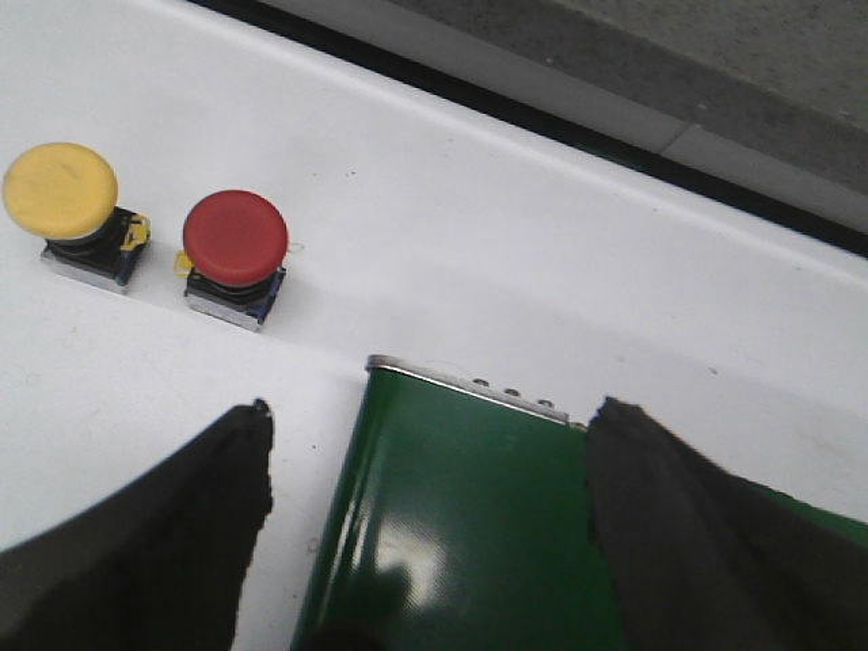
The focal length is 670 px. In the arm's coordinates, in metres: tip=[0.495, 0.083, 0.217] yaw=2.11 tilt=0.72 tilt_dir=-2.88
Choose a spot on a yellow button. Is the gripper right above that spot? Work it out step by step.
Yellow button: pixel (58, 186)
Where the gripper would land: (329, 506)
Offset right in the picture ≈ -0.106 m
Offset up in the picture ≈ 0.107 m
Picture right, in the arm's axes = (cos(yaw), sin(yaw)) = (cos(2.11), sin(2.11)) = (-0.513, 0.858)
Picture up, in the arm's axes = (-sin(yaw), cos(yaw)) = (-0.858, -0.513)
Move = offset right * picture right + offset up * picture up = -0.106 * (-0.513, 0.858) + 0.107 * (-0.858, -0.513) = (-0.037, -0.146) m
New position = tip + move = (0.495, 0.083) + (-0.037, -0.146) = (0.458, -0.063) m
Distance to move = sqrt((-0.037)^2 + (-0.146)^2) = 0.151 m
Lined up (within 0.02 m)? 0.151 >= 0.02, so no
